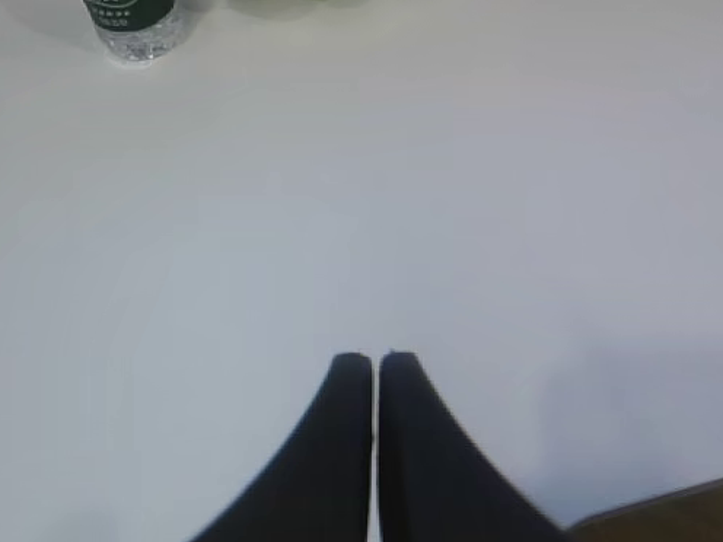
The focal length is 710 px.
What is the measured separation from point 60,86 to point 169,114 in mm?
86

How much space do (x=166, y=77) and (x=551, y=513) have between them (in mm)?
360

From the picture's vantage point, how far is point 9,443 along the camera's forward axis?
35.4 centimetres

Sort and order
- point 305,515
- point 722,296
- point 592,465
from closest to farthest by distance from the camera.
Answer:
point 305,515, point 592,465, point 722,296

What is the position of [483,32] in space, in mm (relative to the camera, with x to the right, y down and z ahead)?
(85, -166, 490)

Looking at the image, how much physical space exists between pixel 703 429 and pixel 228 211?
270 mm

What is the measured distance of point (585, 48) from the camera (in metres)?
0.474

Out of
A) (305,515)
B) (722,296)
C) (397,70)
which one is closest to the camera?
(305,515)

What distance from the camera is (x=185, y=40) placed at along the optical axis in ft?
1.658

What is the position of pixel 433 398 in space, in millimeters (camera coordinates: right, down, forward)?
(10, 18, 102)

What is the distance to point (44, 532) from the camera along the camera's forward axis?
0.332 m

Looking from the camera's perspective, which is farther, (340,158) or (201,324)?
(340,158)

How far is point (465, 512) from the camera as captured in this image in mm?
76

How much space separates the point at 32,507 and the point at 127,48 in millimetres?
298

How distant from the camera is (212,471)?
1.117ft

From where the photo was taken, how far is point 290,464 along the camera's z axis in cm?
8.6

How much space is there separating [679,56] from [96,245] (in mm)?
385

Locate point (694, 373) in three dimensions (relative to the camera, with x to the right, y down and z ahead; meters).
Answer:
(0.159, 0.048, 0.349)

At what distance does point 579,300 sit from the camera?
37.2 cm

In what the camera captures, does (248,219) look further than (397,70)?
No

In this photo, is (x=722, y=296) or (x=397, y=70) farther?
(x=397, y=70)

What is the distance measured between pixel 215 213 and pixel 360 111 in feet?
0.380

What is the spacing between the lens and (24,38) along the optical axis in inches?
20.32
